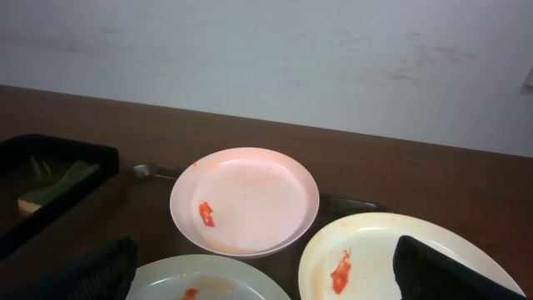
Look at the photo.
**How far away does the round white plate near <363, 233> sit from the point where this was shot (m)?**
0.308

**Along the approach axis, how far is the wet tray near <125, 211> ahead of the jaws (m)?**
0.210

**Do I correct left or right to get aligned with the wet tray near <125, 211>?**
left

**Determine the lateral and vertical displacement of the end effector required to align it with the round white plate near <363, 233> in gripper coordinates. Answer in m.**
right: 0.113, down: 0.145

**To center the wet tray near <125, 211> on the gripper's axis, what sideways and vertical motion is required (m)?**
left: 0.181, down: 0.146

